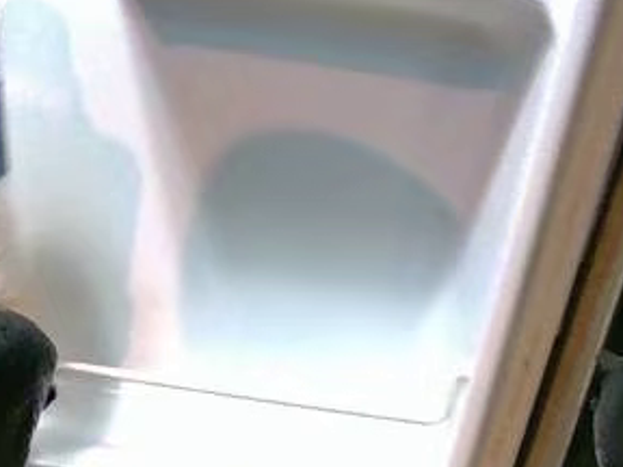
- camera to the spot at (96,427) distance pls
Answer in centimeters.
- 36.5 centimeters
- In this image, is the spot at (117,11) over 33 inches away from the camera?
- no
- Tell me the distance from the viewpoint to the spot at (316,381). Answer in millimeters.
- 388 millimeters
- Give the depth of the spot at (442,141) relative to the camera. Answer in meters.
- 0.352 meters
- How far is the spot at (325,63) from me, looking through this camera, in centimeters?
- 34.7 centimeters
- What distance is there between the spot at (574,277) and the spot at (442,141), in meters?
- 0.074 meters
